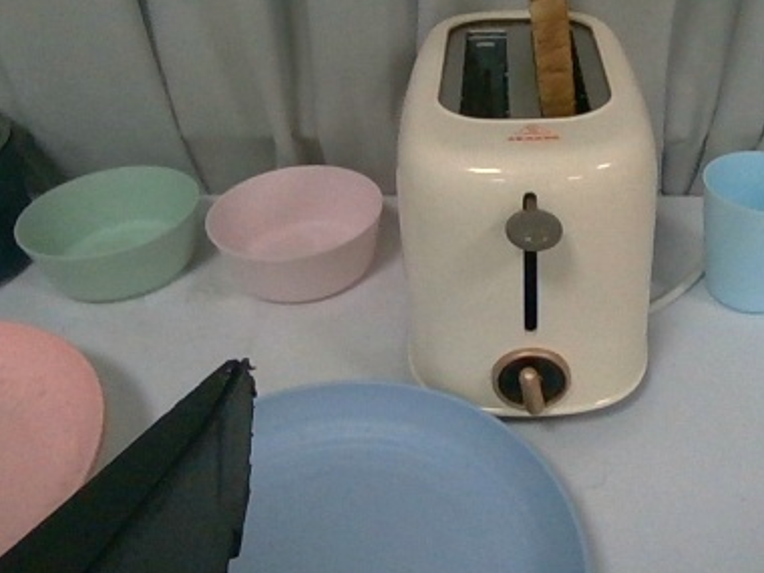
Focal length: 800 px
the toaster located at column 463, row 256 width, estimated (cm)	12.3
